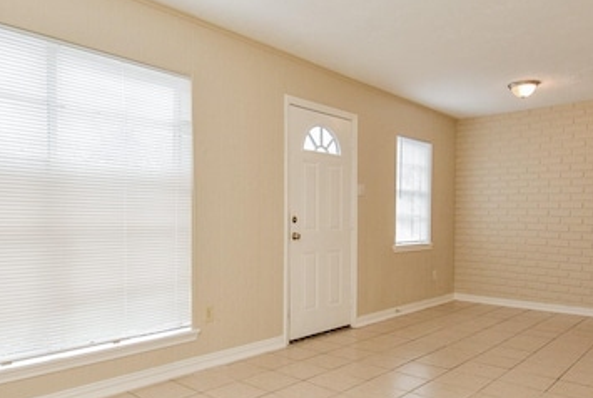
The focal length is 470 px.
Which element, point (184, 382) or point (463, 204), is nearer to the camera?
point (184, 382)

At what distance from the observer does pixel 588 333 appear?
4.83 meters

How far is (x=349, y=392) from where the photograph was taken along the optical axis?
3.08m

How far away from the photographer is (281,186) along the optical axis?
4216 mm

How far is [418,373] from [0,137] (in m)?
3.18

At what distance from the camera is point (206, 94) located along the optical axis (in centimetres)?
365

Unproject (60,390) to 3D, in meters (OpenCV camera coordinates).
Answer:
(-1.44, 1.17, 2.73)

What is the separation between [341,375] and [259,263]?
116cm

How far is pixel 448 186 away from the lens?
679 centimetres

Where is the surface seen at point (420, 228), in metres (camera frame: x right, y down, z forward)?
(1.64, 0.41, 6.28)

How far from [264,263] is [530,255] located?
4.02 m

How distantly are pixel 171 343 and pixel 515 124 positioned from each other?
5.37 meters

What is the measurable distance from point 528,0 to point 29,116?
3.25m

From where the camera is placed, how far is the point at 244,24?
3.69 m

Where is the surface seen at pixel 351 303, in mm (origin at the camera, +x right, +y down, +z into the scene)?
(590, 1140, 4976)

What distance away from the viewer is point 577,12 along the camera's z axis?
3.46 metres

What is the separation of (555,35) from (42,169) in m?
3.88

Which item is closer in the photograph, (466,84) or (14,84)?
(14,84)

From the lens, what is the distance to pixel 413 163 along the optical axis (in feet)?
20.3

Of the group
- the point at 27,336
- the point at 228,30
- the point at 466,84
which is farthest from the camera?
the point at 466,84

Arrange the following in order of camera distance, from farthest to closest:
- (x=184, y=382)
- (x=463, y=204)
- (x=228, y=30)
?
1. (x=463, y=204)
2. (x=228, y=30)
3. (x=184, y=382)

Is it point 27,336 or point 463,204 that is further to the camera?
point 463,204

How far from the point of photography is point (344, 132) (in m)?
4.97
